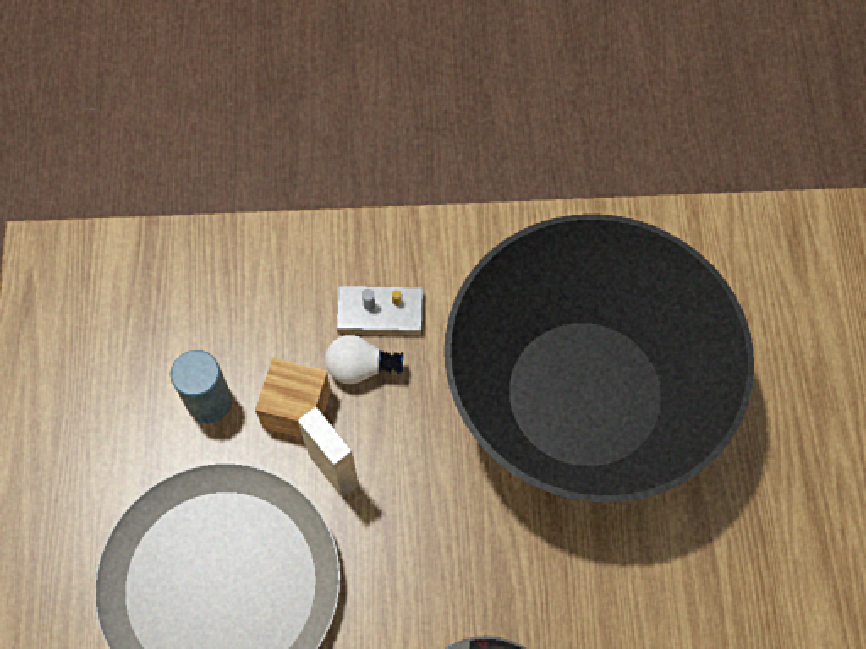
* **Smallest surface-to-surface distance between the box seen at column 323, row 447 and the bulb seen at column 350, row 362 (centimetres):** 4.3
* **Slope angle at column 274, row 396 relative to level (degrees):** 0
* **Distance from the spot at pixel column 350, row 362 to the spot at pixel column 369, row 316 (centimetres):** 5.1
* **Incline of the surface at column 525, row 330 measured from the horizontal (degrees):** 56
